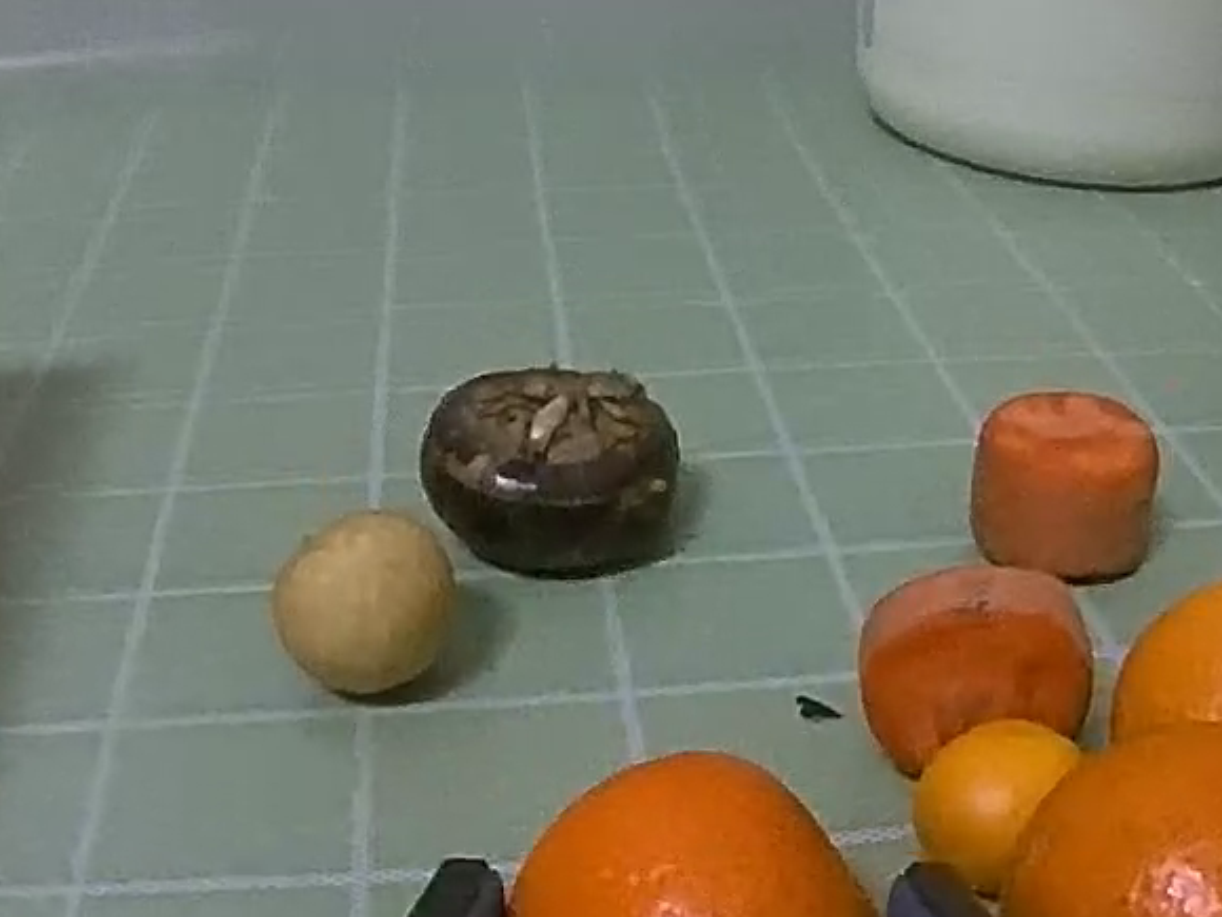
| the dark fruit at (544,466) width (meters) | 0.041 |
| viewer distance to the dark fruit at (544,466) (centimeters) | 24.2 |
